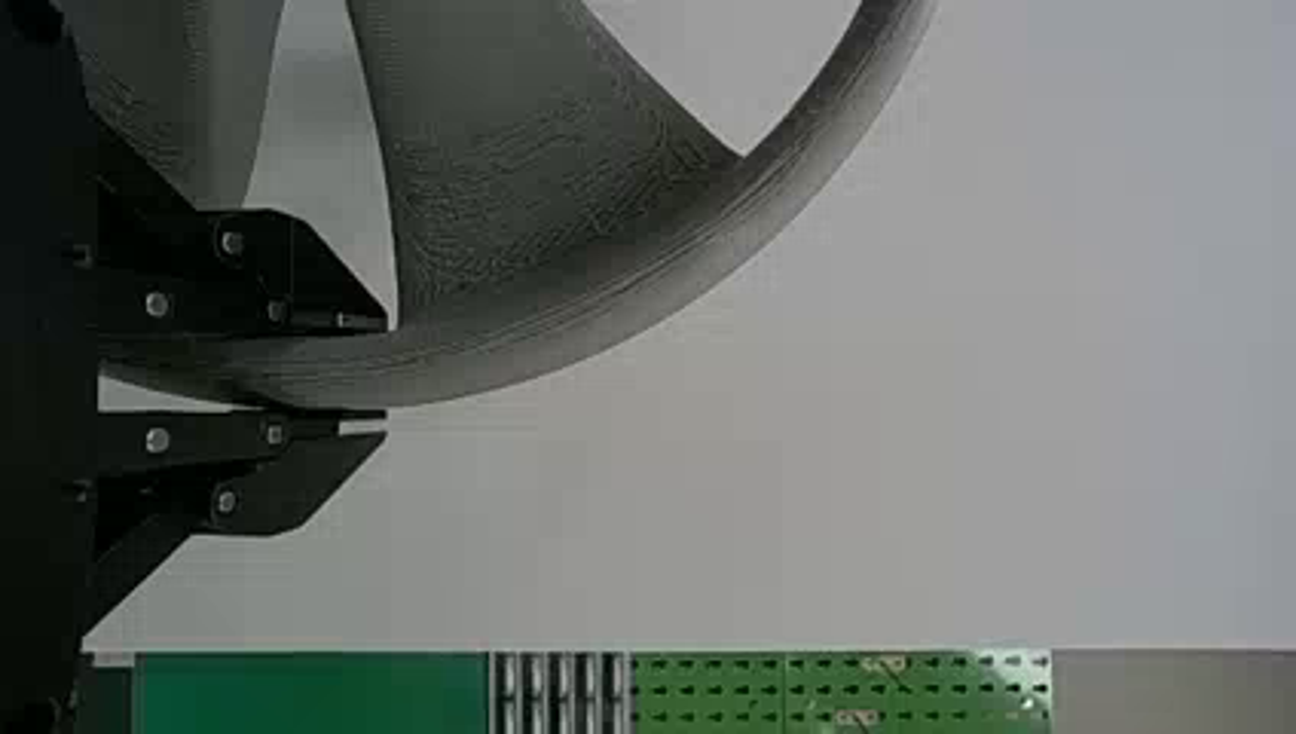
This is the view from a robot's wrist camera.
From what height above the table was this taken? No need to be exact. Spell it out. thirteen inches
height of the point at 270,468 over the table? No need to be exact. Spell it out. eight inches
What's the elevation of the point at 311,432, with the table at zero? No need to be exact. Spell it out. eight inches
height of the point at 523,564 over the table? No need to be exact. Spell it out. zero inches
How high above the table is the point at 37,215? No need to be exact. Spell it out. ten inches
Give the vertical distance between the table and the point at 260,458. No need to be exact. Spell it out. eight inches
